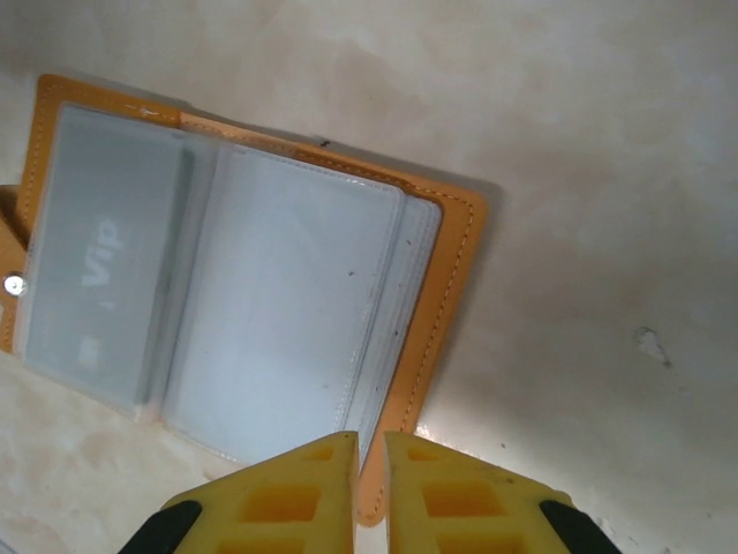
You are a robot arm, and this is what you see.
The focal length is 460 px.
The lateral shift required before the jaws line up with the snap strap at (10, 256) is 13 centimeters to the left.
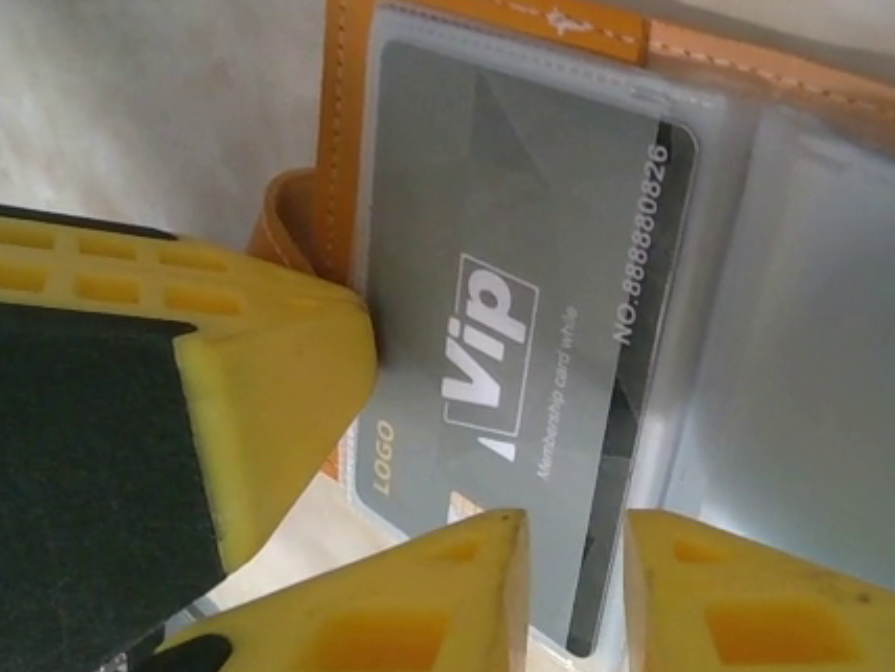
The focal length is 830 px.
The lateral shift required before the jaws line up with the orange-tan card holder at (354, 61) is 4 centimeters to the left.
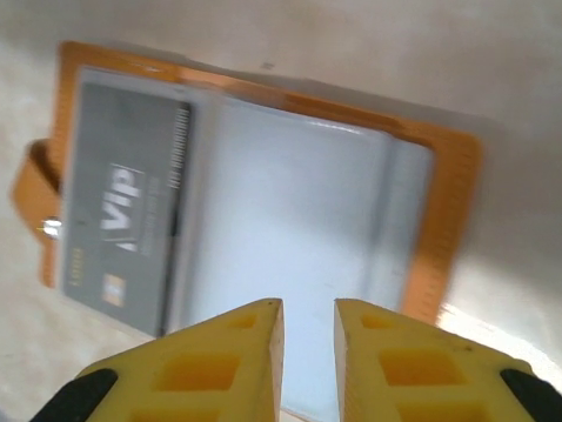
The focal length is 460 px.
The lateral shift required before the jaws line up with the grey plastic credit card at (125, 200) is 7 centimeters to the left.
